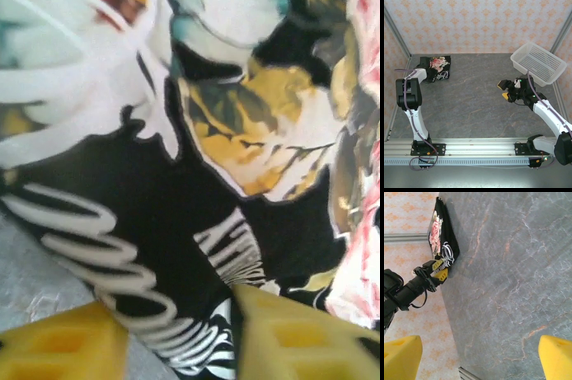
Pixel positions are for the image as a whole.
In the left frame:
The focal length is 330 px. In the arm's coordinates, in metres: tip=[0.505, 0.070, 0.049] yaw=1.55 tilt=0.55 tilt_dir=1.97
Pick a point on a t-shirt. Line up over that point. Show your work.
T-shirt: at (161, 199)
Where the gripper would land: (177, 302)
Gap right in the image ≈ -0.015 m
Gap up in the image ≈ 0.039 m
Image right, in the arm's axes = (cos(yaw), sin(yaw)) = (cos(1.55), sin(1.55)) = (0.021, 1.000)
Image up, in the arm's axes = (-sin(yaw), cos(yaw)) = (-1.000, 0.021)
Move = gap right * image right + gap up * image up = -0.015 * (0.021, 1.000) + 0.039 * (-1.000, 0.021) = (-0.039, -0.014) m
New position = tip + move = (0.505, 0.070) + (-0.039, -0.014) = (0.466, 0.056) m
Distance to move = sqrt((-0.039)^2 + (-0.014)^2) = 0.041 m
Lined up before moving (within 0.02 m)? 0.041 >= 0.02, so no
